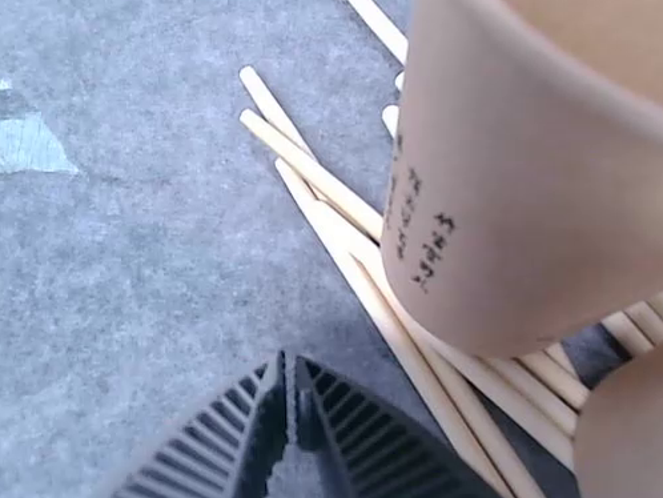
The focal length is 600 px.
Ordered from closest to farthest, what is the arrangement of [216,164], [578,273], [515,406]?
[578,273]
[515,406]
[216,164]

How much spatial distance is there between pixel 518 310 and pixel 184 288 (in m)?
0.09

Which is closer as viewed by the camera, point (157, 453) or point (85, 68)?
point (157, 453)

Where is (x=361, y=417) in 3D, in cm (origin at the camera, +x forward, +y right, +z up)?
(10.3, 0.5, -2.9)

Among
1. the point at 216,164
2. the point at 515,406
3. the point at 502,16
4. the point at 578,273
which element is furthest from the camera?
the point at 216,164

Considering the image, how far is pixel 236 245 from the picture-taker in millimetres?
164

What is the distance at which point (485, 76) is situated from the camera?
0.06 metres

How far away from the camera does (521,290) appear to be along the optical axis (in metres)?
0.09

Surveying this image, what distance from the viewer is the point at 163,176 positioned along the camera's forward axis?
17.0 cm

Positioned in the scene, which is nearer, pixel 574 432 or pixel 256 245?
pixel 574 432

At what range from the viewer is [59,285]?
0.529 ft

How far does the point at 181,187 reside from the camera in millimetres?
169

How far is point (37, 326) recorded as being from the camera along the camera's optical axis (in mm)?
158

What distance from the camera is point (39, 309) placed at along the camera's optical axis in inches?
6.28

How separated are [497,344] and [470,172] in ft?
0.20

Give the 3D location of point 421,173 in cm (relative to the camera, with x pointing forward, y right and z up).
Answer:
(8.9, 1.3, 1.1)

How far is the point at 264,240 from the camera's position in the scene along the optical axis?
0.16 m

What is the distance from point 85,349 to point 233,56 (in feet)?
0.31

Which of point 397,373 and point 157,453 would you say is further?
point 397,373

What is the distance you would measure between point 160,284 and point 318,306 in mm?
43

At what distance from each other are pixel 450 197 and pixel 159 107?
0.12 metres

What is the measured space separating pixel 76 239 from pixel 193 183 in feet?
0.12

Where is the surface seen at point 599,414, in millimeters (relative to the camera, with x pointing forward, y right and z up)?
(128, 57, -35)
